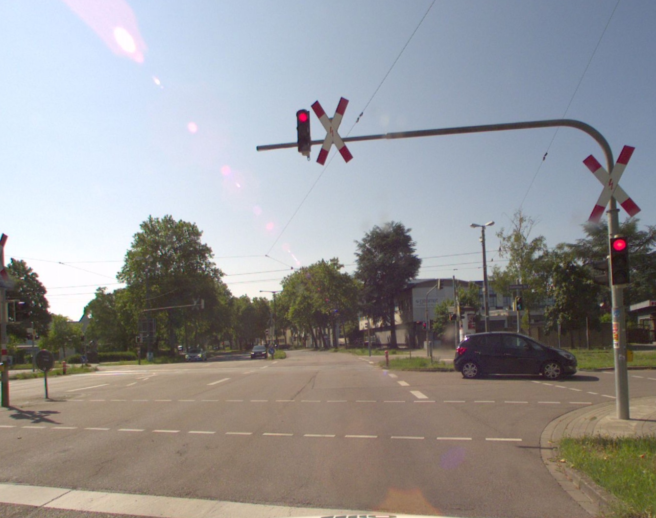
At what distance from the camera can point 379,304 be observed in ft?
220

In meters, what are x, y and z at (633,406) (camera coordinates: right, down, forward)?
(6.30, 2.95, 9.12)

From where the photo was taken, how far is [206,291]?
59.7m

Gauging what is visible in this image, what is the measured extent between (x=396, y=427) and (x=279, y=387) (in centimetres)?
803

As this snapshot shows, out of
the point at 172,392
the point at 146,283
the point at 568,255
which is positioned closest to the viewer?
the point at 172,392

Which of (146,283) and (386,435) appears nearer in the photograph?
(386,435)

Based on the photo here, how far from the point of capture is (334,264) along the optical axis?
6321cm

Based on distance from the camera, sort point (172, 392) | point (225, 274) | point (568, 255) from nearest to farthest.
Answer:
point (172, 392) → point (568, 255) → point (225, 274)

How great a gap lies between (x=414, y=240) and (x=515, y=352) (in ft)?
173

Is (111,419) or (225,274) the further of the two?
(225,274)

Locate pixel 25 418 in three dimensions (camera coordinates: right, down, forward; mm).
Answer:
(-6410, 3357, 10035)

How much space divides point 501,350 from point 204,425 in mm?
10720

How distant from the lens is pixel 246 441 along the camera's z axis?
22.6 feet

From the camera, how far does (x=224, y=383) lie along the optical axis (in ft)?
57.7

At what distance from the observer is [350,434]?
7.27 metres

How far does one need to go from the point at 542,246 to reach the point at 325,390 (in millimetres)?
40376

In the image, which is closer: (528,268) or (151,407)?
(151,407)

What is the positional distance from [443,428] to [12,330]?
2413 inches

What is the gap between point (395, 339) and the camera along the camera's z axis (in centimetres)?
6763

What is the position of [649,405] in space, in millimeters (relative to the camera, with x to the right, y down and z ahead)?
(6686, 2949, 9199)

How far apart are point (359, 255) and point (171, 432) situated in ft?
209

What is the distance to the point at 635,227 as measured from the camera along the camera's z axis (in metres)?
64.4

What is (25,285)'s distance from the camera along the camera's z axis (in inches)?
2464
